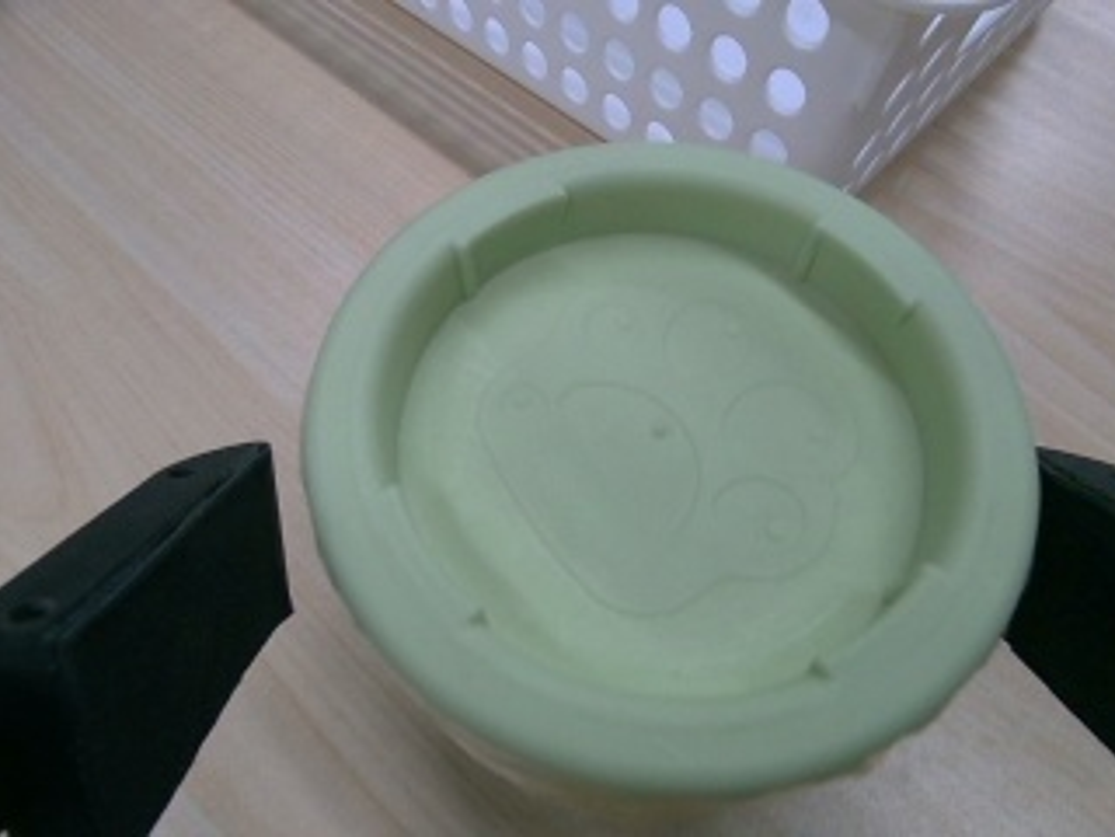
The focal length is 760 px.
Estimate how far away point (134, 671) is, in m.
0.064
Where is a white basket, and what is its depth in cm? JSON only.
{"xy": [806, 81], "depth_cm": 14.3}
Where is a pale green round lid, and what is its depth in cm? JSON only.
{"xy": [670, 458], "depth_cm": 8.8}
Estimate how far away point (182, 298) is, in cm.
17.8
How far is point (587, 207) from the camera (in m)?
0.101
